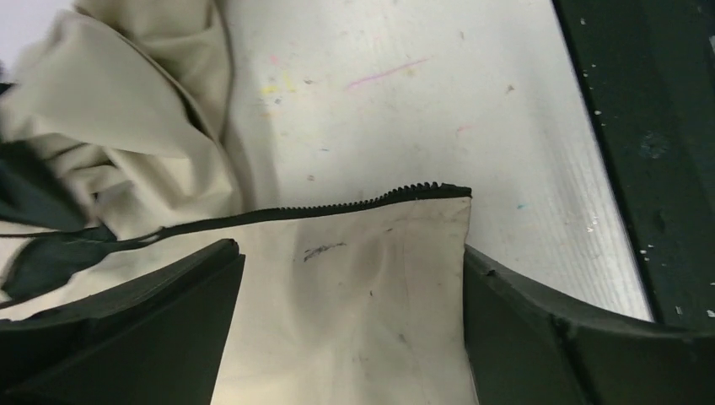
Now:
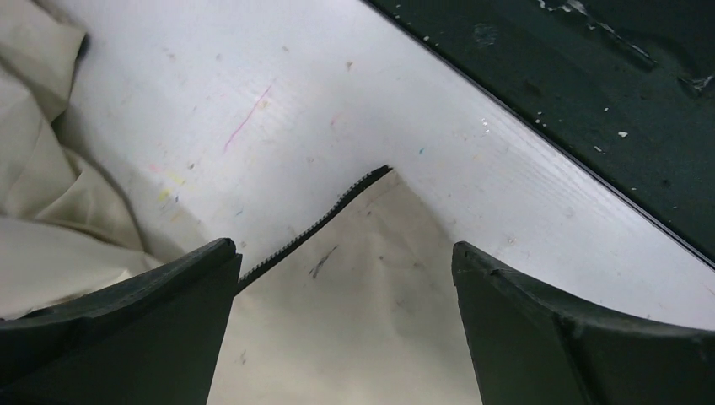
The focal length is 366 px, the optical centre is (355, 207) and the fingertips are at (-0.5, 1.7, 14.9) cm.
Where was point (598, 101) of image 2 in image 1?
[709, 273]
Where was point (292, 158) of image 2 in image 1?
[402, 134]
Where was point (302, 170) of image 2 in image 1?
[404, 151]
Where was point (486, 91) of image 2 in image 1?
[614, 197]
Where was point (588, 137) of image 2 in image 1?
[677, 295]
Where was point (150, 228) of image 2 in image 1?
[236, 112]
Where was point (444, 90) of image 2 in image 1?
[579, 169]
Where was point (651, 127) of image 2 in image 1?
out of view
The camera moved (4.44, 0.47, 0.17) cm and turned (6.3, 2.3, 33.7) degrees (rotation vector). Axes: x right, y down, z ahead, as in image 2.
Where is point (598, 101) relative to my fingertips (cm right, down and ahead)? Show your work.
Same point in image 1: (709, 273)
Lens distortion: small
Corrected for the turn = (709, 273) rotated by (-6.3, -2.3, -33.7) degrees = (670, 113)
Disparity in x = 670 - 598 = 72 px
Pixels from centre = 670 - 355 = 315 px
Depth = (focal length * move right - pixels from centre * move ahead) / disparity = (366 * 4.44 - 315 * 0.17) / 72 = (1625.04 - 53.55) / 72 = 1571.49 / 72 = 21.8 cm
Right of the camera ~ 14.6 cm
Down from the camera ~ -6.4 cm
From the fingertips = (right, down, depth) - fingertips = (14.6, -6.4, 21.8) - (-0.5, 1.7, 14.9) = (15.1, -8.1, 6.9) cm
Between the fingers? no
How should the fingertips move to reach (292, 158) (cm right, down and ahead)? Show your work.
Same point in image 1: (402, 134)
Lens distortion: small
Corrected for the turn = (402, 134) rotated by (-6.3, -2.3, -33.7) degrees = (351, 164)
Disparity in x = 351 - 292 = 59 px
Pixels from centre = 351 - 355 = -4 px
Depth = (focal length * move right - pixels from centre * move ahead) / disparity = (366 * 4.44 - (-4) * 0.17) / 59 = (1625.04 - (-0.68)) / 59 = 1625.72 / 59 = 27.6 cm
Right of the camera = (x - centre x) * depth / focal length = (292 - 355) * 27.6 / 366 = -4.8 cm
Down from the camera = (y - centre y) * depth / focal length = (158 - 207) * 27.6 / 366 = -3.7 cm
From the fingertips = (right, down, depth) - fingertips = (-4.8, -3.7, 27.6) - (-0.5, 1.7, 14.9) = (-4.3, -5.4, 12.7) cm
Between the fingers? no
